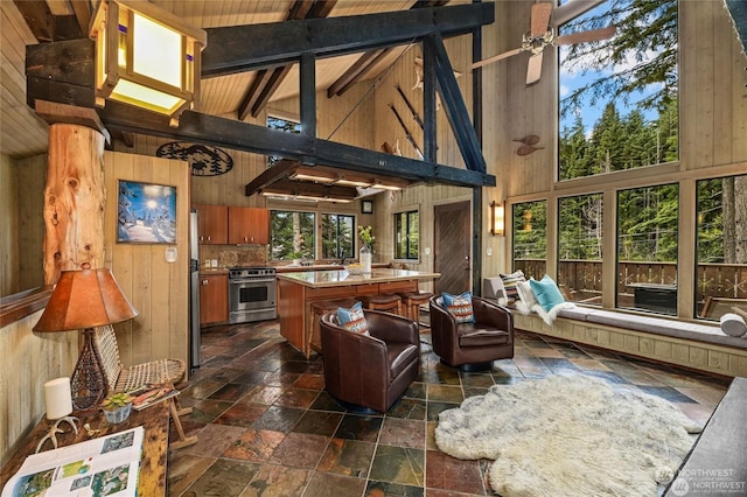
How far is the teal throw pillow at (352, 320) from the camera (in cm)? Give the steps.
Endpoints: (357, 302), (366, 335)
Real size ~ 32.2 cm
Size in the image = sqrt((366 - 357)**2 + (335 - 302)**2) = 34 px
Focal length ~ 310 px
Depth = focal length * real size / size in the image = 310 * 32.2 / 34 = 293.6 cm
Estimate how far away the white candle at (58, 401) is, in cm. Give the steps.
Endpoints: (56, 378), (59, 419)
Real size ~ 17.7 cm
Size in the image = sqrt((59 - 56)**2 + (419 - 378)**2) = 41 px
Depth = focal length * real size / size in the image = 310 * 17.7 / 41 = 133.8 cm
